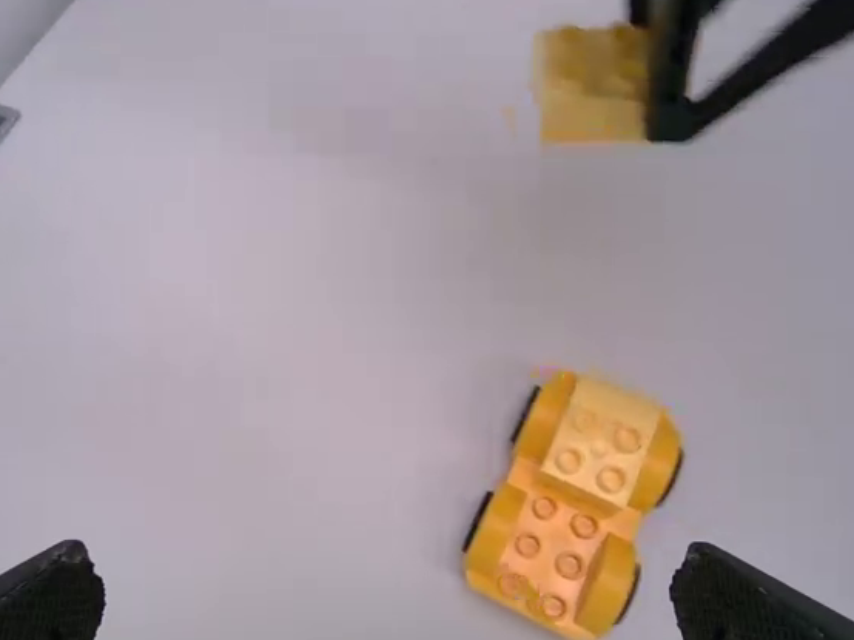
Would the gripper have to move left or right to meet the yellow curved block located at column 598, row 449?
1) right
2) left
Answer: 1)
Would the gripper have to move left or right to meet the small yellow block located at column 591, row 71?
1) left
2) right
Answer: 2)
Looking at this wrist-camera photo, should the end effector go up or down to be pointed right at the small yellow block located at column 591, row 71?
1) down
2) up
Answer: 2)
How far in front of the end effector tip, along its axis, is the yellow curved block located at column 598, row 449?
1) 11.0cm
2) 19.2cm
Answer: 1)
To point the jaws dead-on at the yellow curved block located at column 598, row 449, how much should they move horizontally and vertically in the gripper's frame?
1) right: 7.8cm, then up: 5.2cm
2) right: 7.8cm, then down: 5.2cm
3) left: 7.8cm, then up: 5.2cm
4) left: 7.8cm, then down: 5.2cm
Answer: 2)
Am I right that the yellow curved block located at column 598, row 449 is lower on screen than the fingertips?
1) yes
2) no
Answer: 2)
